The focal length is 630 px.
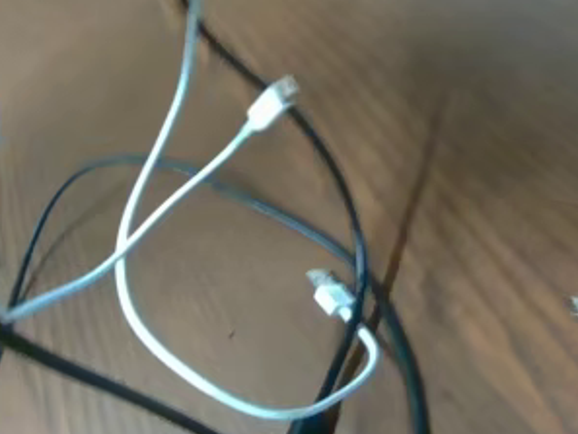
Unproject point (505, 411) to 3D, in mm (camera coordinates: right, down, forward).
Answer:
(82, 74, 247)

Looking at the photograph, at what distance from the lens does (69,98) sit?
48.8cm

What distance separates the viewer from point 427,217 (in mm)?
311

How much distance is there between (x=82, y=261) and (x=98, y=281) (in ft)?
0.072

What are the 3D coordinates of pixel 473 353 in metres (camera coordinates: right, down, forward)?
(0.076, 0.055, 0.264)

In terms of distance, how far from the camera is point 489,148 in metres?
0.321

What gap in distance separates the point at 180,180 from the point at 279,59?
0.110 m

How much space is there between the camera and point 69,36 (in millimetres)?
550

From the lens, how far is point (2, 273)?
393 mm

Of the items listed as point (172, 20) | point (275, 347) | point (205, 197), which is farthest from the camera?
point (172, 20)

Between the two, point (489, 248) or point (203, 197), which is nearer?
point (489, 248)

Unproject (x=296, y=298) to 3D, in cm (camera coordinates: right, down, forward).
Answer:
(0.4, 3.9, 30.8)

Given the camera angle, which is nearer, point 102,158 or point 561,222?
point 561,222

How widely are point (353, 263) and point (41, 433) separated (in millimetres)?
174

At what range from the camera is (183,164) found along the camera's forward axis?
39.5 cm

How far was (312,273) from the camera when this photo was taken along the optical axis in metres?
0.313

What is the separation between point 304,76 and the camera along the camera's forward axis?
40.4 centimetres

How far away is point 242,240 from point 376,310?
0.289 ft

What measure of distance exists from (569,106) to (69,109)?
351 mm

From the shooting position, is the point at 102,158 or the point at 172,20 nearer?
the point at 102,158

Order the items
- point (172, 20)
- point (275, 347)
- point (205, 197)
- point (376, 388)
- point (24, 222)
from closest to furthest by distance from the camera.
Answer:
1. point (376, 388)
2. point (275, 347)
3. point (205, 197)
4. point (24, 222)
5. point (172, 20)

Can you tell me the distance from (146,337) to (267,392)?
0.251ft

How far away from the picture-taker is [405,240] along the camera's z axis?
0.306 metres
